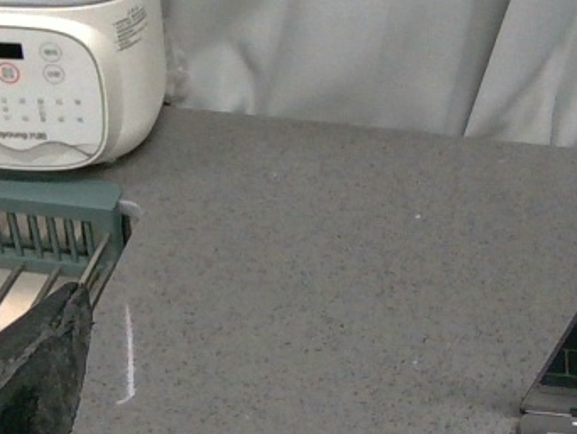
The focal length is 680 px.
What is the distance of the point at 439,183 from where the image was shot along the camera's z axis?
0.656 meters

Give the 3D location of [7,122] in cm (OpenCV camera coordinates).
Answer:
(-23.8, -8.1, 57.1)

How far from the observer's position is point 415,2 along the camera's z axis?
0.642 metres

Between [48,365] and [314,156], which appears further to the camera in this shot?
[314,156]

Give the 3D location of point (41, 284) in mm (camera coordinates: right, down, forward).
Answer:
(-225, 61, 620)

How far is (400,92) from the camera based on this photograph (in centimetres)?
70.6

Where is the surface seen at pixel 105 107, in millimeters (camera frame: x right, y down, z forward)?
(-155, -93, 569)

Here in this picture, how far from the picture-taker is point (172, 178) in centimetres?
63.6

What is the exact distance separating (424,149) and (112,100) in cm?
32.3

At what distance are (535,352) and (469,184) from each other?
0.213 m

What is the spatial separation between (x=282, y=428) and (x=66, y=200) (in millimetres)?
299

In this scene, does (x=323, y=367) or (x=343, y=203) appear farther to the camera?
(x=343, y=203)

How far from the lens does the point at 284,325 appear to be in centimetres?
49.3

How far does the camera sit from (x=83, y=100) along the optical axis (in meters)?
0.562

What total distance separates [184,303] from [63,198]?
17.6cm

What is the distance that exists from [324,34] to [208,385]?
1.273 feet

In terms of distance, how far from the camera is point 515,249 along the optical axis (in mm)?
579

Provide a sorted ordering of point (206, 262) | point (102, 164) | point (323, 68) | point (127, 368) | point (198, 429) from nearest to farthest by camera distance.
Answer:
point (198, 429) < point (127, 368) < point (206, 262) < point (102, 164) < point (323, 68)

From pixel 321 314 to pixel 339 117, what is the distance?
296 mm

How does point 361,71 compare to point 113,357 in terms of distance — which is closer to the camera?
point 113,357

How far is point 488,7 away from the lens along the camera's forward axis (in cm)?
65.2

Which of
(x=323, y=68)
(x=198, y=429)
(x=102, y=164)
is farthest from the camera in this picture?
(x=323, y=68)

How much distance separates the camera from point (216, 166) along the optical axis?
2.151 ft
